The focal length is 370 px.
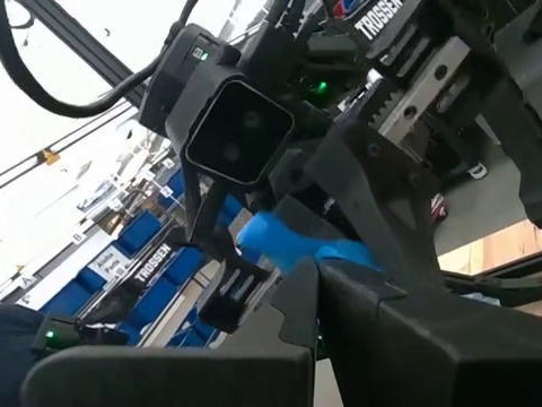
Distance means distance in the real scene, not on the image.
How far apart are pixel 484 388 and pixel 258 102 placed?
0.15 m

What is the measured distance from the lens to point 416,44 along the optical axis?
6.24 inches

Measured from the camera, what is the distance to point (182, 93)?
0.20 meters

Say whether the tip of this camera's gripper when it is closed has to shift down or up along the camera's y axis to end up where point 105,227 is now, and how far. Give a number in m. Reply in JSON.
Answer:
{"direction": "down", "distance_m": 0.207}

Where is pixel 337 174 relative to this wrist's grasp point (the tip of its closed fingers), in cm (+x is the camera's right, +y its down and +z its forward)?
(1.4, -3.1, 3.9)

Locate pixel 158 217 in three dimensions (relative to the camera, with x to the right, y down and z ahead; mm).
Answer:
(-1079, 137, 3530)

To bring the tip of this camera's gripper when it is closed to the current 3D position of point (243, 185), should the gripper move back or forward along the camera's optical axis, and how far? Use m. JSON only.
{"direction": "forward", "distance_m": 0.076}

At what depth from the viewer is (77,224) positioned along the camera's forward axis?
10.977ft

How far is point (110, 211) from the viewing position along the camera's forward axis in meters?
3.46

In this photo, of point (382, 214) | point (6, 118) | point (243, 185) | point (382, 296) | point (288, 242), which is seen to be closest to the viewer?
point (382, 296)

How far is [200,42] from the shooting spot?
0.21m

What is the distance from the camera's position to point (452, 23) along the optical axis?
0.489 ft

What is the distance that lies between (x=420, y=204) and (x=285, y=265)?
65 millimetres

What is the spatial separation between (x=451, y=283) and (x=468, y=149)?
2.07 meters

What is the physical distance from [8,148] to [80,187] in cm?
62.8

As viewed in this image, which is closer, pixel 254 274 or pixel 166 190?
pixel 254 274

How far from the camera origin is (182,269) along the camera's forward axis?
11.723 feet

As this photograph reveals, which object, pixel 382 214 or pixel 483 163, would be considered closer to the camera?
pixel 382 214

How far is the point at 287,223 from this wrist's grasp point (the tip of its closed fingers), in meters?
0.05

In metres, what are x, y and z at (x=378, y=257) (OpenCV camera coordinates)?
(0.037, 0.018, 0.123)

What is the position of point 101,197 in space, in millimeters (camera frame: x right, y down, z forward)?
(-1602, -58, 3463)

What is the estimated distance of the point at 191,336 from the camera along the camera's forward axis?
343.1 centimetres

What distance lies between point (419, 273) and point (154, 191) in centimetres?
369.7

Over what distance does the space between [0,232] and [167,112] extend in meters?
3.70

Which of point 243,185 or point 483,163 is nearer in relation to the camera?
point 243,185

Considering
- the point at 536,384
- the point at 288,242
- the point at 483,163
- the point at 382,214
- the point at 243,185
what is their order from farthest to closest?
the point at 483,163 > the point at 243,185 > the point at 288,242 > the point at 382,214 > the point at 536,384

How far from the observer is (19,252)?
3.15 metres
